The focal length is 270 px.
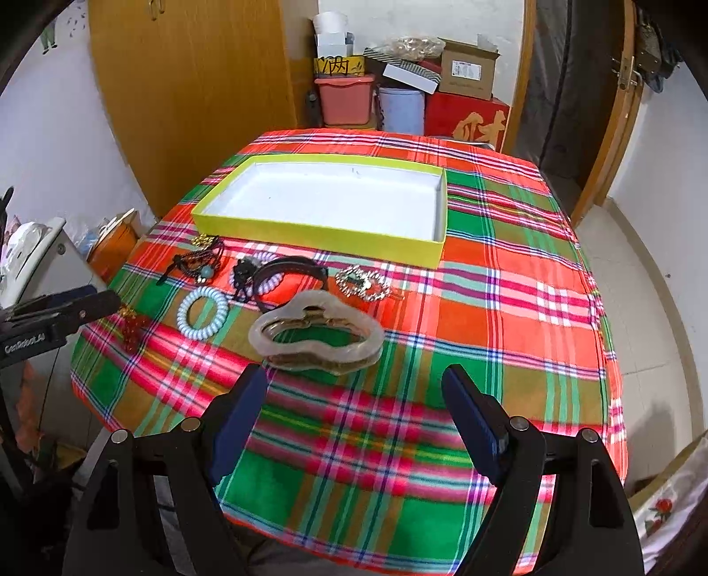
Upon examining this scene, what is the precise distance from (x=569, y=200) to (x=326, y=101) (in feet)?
5.076

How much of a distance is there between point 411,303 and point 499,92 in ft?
4.288

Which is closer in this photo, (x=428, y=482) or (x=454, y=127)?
(x=428, y=482)

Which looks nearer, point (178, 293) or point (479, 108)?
point (178, 293)

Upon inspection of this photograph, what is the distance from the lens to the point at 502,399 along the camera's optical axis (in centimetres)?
16.6

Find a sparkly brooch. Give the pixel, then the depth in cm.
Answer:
[361,279], 23.7 cm

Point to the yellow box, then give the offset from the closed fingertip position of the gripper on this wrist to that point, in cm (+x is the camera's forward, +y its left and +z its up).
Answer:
[319,231], offset (11.5, 3.1, 9.8)

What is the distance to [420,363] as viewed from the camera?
7.51 inches

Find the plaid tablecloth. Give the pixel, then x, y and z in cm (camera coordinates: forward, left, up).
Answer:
(509, 319), at (20.7, -13.6, -1.9)

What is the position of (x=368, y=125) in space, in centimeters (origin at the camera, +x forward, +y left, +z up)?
(94.9, -6.5, 69.9)

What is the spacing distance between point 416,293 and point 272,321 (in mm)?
120

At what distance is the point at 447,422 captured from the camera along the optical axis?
0.534ft

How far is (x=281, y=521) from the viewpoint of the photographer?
0.124m

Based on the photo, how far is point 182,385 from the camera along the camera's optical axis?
7.21 inches

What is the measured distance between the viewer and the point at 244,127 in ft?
2.362

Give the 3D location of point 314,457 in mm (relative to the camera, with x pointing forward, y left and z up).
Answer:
(153, 24, -103)

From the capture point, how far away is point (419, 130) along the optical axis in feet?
3.200

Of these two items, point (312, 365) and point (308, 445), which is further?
point (312, 365)

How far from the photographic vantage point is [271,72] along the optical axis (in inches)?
22.48

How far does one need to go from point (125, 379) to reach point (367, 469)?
0.227m
